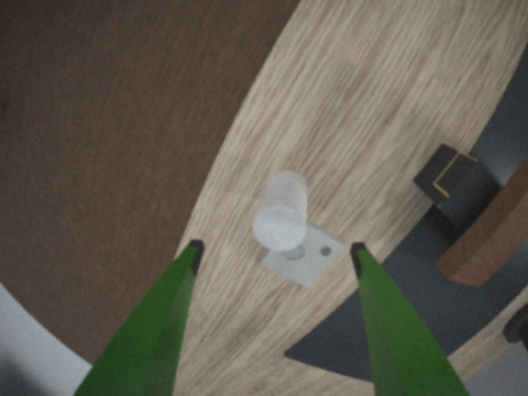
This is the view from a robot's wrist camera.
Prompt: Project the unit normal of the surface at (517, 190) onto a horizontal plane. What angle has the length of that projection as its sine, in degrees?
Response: Approximately 63 degrees

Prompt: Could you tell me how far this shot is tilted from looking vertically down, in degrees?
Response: Approximately 25 degrees

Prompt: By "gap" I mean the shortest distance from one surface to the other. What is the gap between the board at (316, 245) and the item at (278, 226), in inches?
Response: Approximately 0.2 in

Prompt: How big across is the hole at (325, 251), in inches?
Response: Approximately 0.4 in

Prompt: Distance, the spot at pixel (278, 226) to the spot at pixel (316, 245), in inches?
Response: Approximately 3.3 in

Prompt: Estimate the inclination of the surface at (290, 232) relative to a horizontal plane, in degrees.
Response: Approximately 0 degrees

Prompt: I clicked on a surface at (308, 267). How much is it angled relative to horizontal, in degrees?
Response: Approximately 0 degrees

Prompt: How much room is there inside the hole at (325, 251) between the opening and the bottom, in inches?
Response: Approximately 0.3 in

